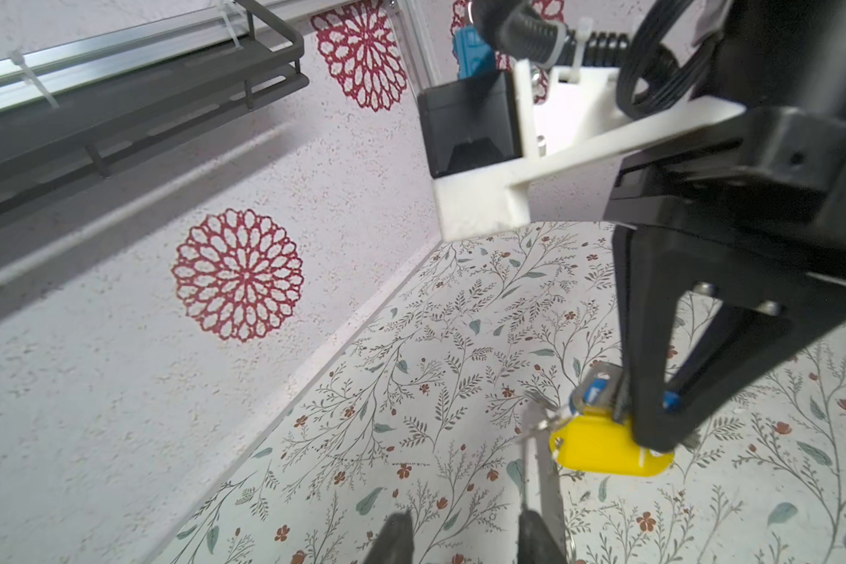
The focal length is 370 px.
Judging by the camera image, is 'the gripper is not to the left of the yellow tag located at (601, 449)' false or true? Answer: False
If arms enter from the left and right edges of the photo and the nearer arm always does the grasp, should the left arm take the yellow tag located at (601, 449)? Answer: No
